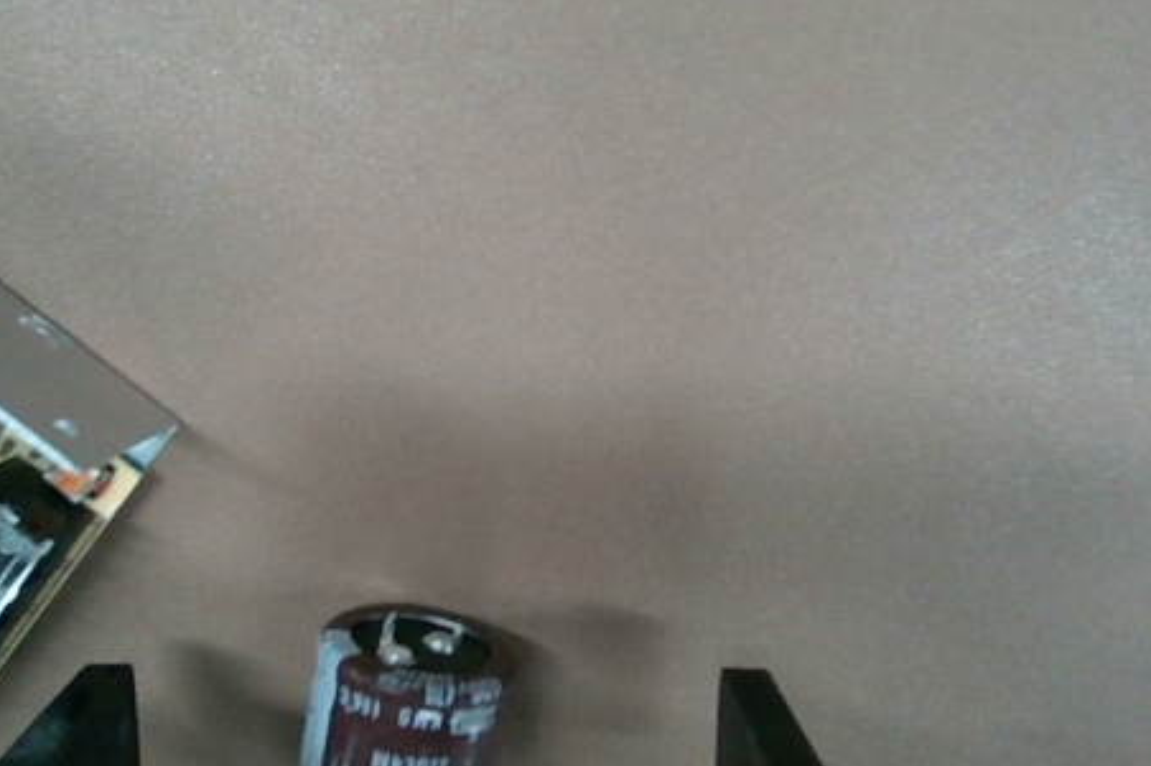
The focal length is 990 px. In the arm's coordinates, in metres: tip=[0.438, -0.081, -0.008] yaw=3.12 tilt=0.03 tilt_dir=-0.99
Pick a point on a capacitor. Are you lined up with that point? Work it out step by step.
Capacitor: pixel (398, 752)
Going straight down, the gripper lands at: (427, 722)
Gap right in the picture ~ -0.001 m
Gap up in the picture ~ 0.007 m (as if seen from straight overhead; perspective puts the point's pixel below the landing spot)
Picture right, in the arm's axes = (cos(yaw), sin(yaw)) = (cos(3.12), sin(3.12)) = (-1.000, 0.022)
Picture up, in the arm's axes = (-sin(yaw), cos(yaw)) = (-0.022, -1.000)
Move = gap right * picture right + gap up * picture up = -0.001 * (-1.000, 0.022) + 0.007 * (-0.022, -1.000) = (0.001, -0.007) m
Target = tip + move = (0.438, -0.081) + (0.001, -0.007) = (0.439, -0.088) m
Distance to move = sqrt(0.001**2 + (-0.007)**2) = 0.007 m
Lined up (within 0.02 m)? 0.007 < 0.02, so yes
